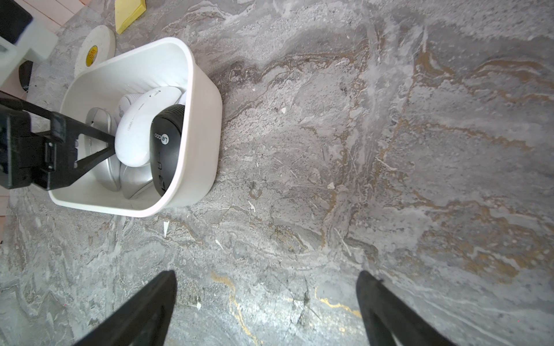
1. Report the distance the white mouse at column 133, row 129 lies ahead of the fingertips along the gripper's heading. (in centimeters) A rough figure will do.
Roughly 15 cm ahead of the tips.
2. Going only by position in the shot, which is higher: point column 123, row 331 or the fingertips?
The fingertips are higher in the shot.
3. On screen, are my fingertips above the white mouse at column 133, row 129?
No.
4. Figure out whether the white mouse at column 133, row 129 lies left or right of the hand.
I'm going with left.
